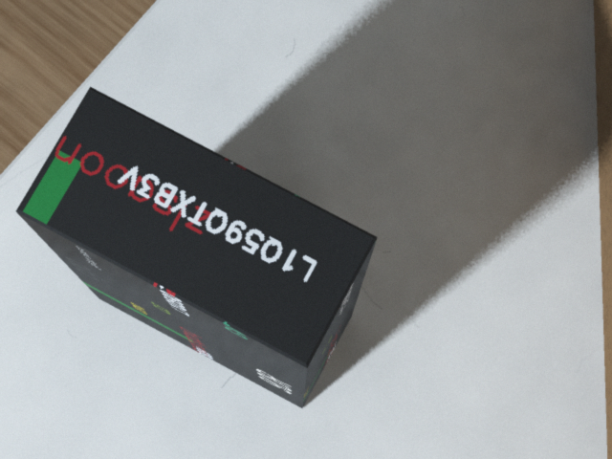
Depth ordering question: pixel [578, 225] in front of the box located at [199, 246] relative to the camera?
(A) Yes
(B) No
B
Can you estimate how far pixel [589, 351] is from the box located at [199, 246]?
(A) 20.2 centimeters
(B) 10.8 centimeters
A
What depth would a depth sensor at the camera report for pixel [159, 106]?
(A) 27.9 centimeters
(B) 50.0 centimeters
B
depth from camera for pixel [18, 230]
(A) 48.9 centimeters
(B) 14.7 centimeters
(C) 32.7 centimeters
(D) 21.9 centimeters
A
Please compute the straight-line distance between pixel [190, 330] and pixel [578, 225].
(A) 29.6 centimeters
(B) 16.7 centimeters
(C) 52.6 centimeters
B
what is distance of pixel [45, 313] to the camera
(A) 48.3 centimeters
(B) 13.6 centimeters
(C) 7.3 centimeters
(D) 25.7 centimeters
A
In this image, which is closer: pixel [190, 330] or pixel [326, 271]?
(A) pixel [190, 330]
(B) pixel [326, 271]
B
